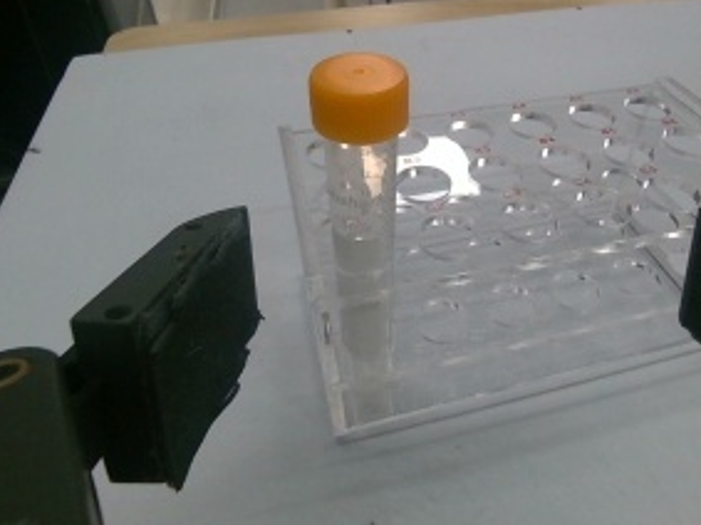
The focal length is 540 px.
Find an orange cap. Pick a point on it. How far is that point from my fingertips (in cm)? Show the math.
Where the fingertips would meet: at (461, 237), depth ≈ 11.2 cm
Orange cap: at (357, 82), depth ≈ 10.7 cm
Forward = object depth − fingertip depth = 10.7 − 11.2 = -0.5 cm
Right of the fingertips ≈ -2.1 cm
Down from the fingertips ≈ -3.1 cm
Total distance = √(forward² + right² + down²) = √((-0.5)² + (-2.1)² + (-3.1)²) = 3.8 cm
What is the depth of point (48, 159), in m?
0.294
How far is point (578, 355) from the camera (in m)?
0.203
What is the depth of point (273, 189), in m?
0.276
